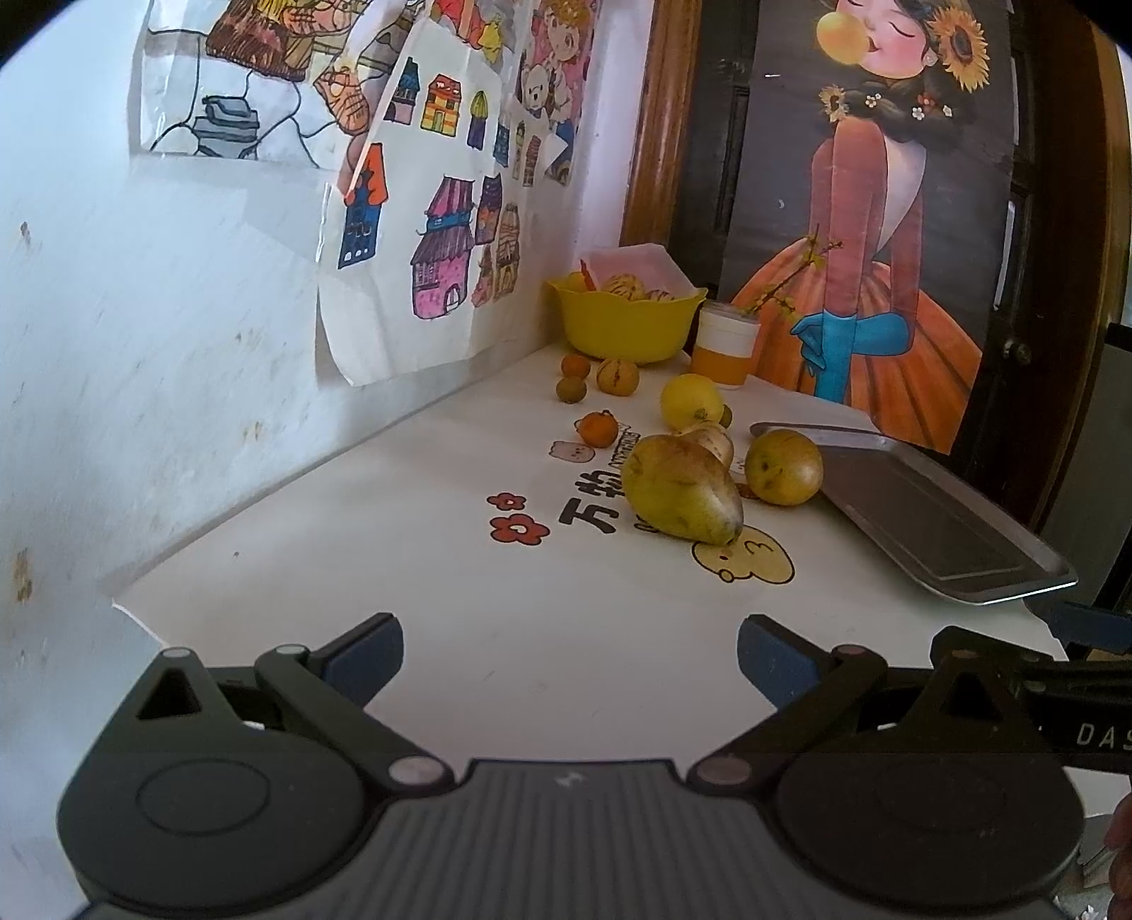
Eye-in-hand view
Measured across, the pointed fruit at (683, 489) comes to 7.1 cm.
